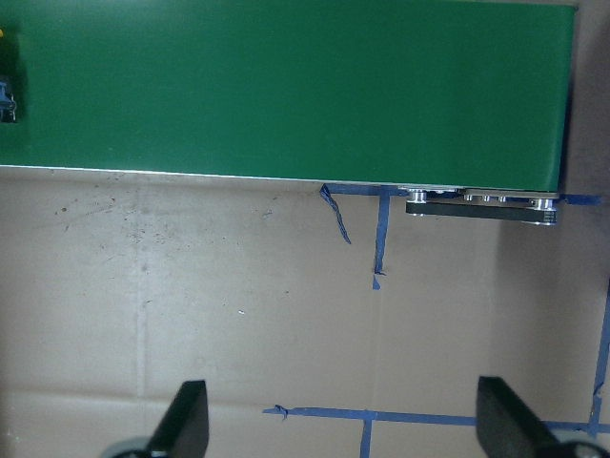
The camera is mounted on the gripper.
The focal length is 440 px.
I need to point straight at the glossy green conveyor belt. How much left/right, how much up/down? (Unit: cm) 4cm to the right, 15cm up
Please estimate how far the glossy green conveyor belt lies ahead of the gripper tips along its pointing axis. (Unit: cm) approximately 23cm
